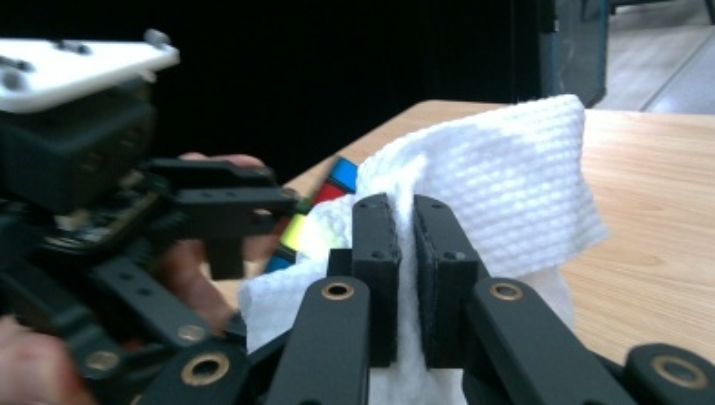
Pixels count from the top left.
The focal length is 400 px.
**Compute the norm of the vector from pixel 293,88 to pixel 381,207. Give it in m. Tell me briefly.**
About 1.173 m.

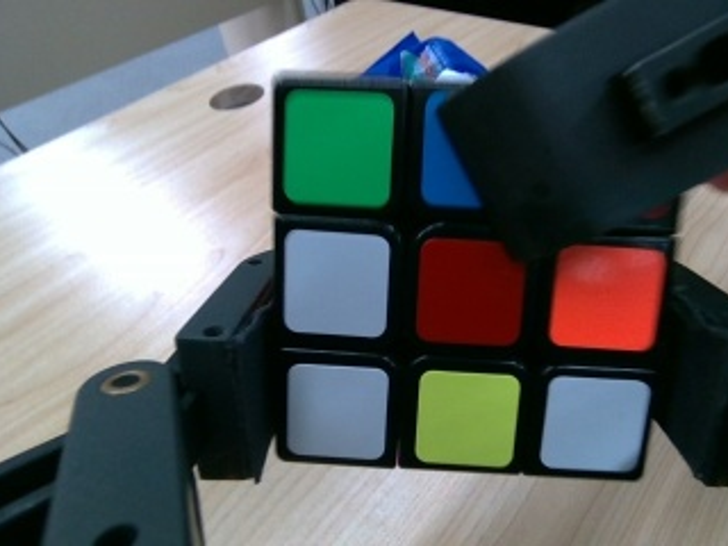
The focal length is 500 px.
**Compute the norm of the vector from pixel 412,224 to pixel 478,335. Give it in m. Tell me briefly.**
About 0.020 m.

